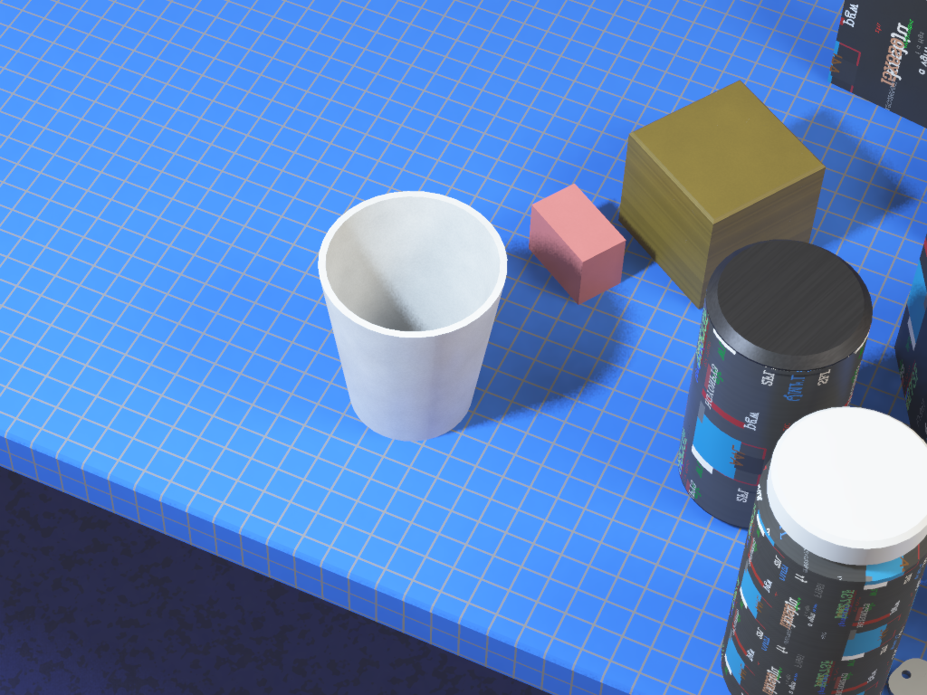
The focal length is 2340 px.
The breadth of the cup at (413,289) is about 7 cm.
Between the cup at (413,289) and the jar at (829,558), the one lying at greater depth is the cup.
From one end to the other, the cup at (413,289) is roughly 11 cm.
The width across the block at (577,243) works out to 5 cm.
